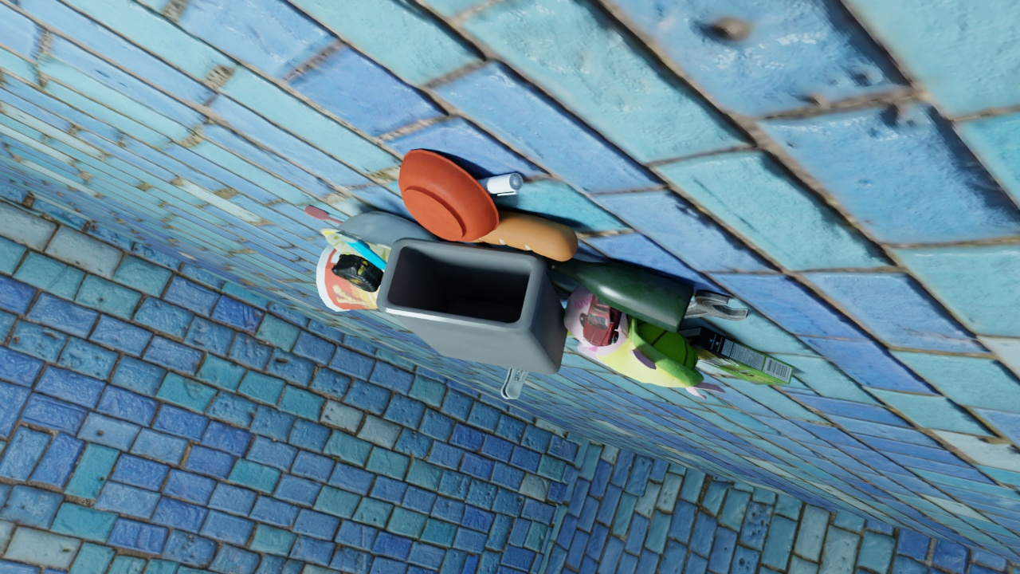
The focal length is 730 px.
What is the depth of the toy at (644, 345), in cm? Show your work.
Opposite edges: (565, 314), (724, 391)
True size parallel to the image plane ~ 23.4 cm
Size in the image = sqrt((724 - 565)**2 + (391 - 314)**2) = 177 px
Depth = focal length * true size / size in the image = 730 * 23.4 / 177 = 96.5 cm
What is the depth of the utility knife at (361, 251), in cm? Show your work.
Opposite edges: (338, 232), (385, 268)
True size parallel to the image plane ~ 7.8 cm
Size in the image = sqrt((385 - 338)**2 + (268 - 232)**2) = 59 px
Depth = focal length * true size / size in the image = 730 * 7.8 / 59 = 96.5 cm
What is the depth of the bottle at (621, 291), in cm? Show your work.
Opposite edges: (550, 262), (685, 313)
True size parallel to the image plane ~ 16.5 cm
Size in the image = sqrt((685 - 550)**2 + (313 - 262)**2) = 144 px
Depth = focal length * true size / size in the image = 730 * 16.5 / 144 = 83.6 cm
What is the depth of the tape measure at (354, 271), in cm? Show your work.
Opposite edges: (338, 259), (380, 284)
True size parallel to the image plane ~ 7.0 cm
Size in the image = sqrt((380 - 338)**2 + (284 - 259)**2) = 49 px
Depth = focal length * true size / size in the image = 730 * 7.0 / 49 = 104.3 cm
